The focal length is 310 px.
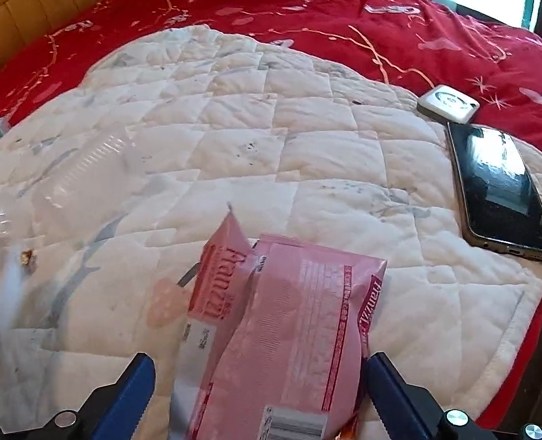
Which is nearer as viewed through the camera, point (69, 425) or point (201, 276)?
point (69, 425)

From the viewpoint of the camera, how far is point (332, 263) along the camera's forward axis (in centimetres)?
12.2

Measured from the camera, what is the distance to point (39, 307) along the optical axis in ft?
0.534

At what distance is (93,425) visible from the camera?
5.6 cm

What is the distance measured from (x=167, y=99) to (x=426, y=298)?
359mm

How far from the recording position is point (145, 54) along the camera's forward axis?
51.0 cm

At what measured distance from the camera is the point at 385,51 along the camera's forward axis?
1.424 feet

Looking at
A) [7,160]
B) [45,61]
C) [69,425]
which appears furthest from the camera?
[45,61]

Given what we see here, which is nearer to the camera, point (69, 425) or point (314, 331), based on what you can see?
point (69, 425)

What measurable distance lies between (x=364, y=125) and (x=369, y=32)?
0.376m

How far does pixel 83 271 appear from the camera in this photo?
167 mm

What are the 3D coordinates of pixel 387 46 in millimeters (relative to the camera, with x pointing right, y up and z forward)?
(200, 310, 446)

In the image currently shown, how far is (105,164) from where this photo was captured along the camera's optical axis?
186mm

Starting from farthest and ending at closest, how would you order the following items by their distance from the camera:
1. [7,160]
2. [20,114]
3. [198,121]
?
[20,114], [7,160], [198,121]

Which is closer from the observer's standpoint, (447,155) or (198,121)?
(447,155)

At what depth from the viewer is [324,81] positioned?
344mm

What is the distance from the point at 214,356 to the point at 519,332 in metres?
0.148

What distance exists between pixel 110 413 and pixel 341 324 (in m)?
0.083

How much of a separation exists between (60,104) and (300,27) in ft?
1.597

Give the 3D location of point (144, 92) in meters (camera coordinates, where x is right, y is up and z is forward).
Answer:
(-0.177, 0.192, 0.393)

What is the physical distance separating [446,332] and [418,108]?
10.41 inches

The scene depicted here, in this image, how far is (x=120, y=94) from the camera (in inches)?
15.88

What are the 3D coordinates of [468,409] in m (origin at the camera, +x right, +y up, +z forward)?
(0.084, -0.073, 0.090)
